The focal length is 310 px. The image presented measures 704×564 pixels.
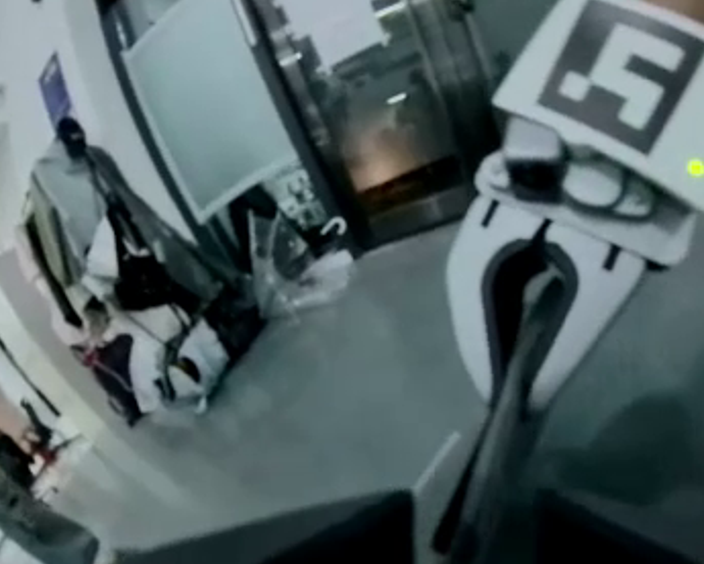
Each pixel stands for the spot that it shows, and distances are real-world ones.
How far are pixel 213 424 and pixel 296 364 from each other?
37.2 centimetres

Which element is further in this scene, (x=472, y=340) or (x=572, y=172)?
(x=472, y=340)

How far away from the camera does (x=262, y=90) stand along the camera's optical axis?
1.829 m

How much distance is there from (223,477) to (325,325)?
63.7 cm

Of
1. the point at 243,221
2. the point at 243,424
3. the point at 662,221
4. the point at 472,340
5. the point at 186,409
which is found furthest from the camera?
the point at 243,221

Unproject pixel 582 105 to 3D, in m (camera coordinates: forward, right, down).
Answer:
(0.091, 0.080, -0.074)

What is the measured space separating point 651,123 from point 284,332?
1.447 meters

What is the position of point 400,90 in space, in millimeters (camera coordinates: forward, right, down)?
(1555, 193, -1012)

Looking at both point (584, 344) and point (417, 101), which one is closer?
point (584, 344)

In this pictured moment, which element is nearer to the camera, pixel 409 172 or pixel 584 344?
pixel 584 344

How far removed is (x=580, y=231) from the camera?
4.49 inches

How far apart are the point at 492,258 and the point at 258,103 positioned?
84.00 inches

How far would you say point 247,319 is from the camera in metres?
1.631

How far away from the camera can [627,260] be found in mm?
98

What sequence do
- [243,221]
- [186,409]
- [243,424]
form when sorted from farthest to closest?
[243,221] → [186,409] → [243,424]

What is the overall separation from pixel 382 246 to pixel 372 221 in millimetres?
161

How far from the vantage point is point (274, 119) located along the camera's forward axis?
74.46 inches

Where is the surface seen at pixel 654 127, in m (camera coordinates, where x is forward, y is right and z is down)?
(0.073, 0.100, -0.064)

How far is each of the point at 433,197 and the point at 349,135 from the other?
0.572m

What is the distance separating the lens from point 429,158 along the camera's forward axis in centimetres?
165.5

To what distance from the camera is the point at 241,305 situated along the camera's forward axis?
175.2cm

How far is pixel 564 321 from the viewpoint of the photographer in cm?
11.8

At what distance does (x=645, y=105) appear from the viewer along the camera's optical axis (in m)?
0.074
